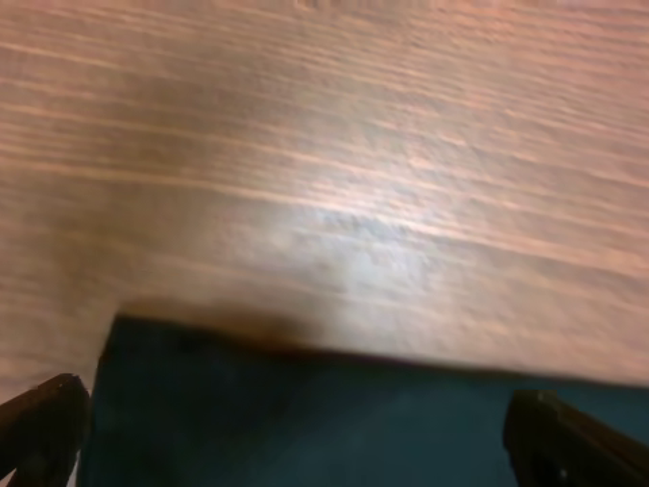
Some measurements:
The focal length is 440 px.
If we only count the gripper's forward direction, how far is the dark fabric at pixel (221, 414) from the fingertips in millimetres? 67 millimetres.
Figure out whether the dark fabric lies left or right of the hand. Left.
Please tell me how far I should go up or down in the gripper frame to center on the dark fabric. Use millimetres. Down by 78 millimetres.
